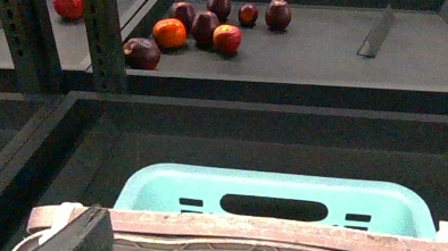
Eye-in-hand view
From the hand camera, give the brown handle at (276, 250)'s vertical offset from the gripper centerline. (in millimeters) 102mm down
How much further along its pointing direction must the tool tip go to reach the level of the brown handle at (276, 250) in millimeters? 90mm
